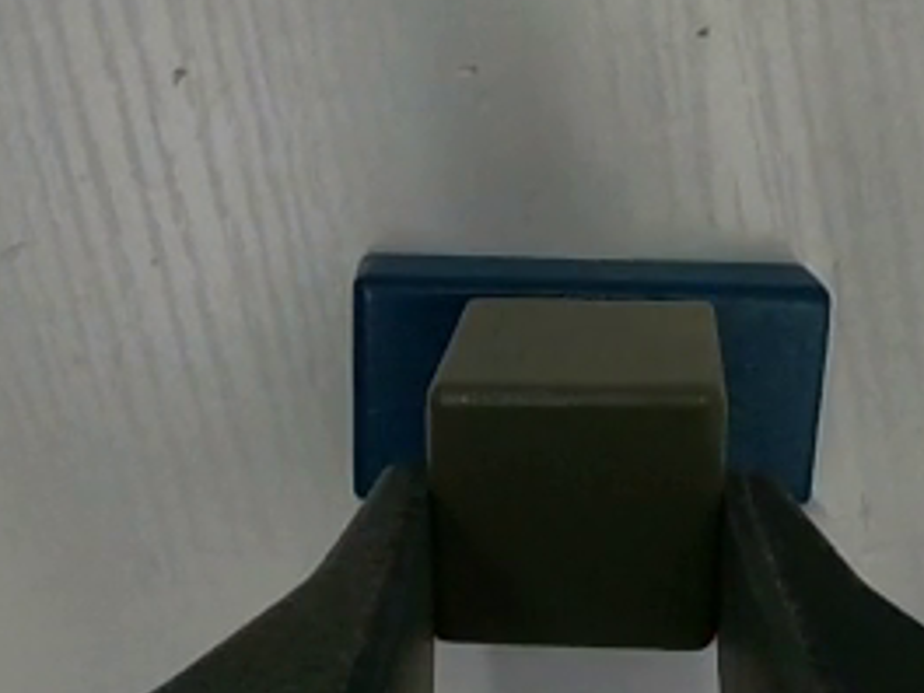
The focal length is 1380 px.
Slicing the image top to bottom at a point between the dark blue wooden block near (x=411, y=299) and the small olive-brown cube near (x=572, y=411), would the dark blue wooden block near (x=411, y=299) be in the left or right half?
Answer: left
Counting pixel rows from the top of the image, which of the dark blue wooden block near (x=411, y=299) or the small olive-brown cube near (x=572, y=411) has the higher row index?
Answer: the small olive-brown cube
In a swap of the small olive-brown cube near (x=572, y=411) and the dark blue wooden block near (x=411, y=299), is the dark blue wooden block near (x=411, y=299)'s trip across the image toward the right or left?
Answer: right
